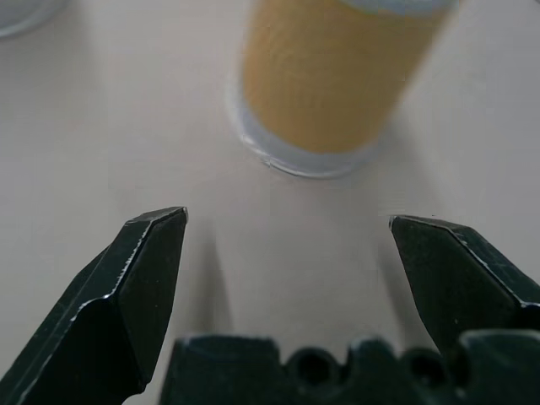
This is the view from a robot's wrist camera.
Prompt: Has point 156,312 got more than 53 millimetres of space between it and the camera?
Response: Yes

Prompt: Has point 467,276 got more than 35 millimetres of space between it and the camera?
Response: Yes

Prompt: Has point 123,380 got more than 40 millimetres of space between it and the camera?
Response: Yes

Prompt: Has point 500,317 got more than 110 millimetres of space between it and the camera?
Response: No

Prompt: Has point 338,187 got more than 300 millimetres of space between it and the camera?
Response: No

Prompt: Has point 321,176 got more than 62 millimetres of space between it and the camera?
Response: Yes

